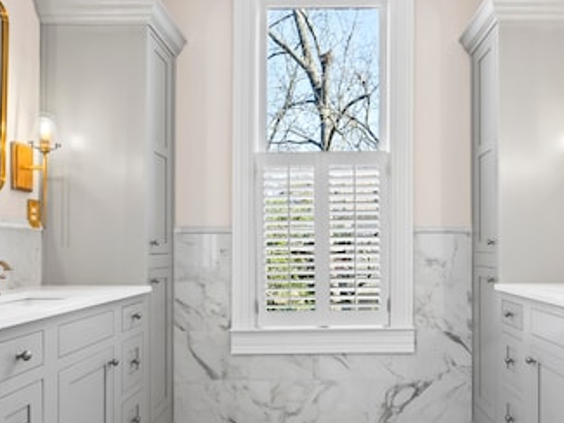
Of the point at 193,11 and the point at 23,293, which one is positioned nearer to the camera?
the point at 23,293

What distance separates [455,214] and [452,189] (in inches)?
5.7

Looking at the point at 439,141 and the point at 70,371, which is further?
the point at 439,141

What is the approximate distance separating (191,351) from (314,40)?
1999 millimetres

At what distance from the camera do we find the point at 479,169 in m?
3.00

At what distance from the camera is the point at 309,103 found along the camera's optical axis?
331cm

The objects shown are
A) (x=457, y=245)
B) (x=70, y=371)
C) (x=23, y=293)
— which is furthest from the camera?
(x=457, y=245)

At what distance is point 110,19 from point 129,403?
6.18 feet

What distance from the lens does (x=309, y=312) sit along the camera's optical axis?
314 cm

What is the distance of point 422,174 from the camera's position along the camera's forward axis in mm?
3162

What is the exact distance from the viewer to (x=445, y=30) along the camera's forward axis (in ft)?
10.5

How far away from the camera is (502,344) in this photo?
2.55m

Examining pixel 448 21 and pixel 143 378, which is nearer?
pixel 143 378

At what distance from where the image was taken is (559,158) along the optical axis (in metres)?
2.66

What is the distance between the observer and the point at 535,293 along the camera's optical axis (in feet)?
6.97

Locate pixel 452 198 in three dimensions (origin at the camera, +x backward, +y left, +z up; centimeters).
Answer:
(-314, -101, 7)

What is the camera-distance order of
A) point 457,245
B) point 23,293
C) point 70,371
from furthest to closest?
point 457,245
point 23,293
point 70,371

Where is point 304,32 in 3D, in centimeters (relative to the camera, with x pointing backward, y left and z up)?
(-336, -15, 108)

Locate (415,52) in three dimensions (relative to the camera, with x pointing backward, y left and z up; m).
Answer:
(-3.21, -0.80, 0.93)

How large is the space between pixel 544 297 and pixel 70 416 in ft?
6.00

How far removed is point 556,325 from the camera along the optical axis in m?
1.98

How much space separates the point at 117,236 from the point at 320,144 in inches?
50.1

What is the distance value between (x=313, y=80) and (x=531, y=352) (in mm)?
1987
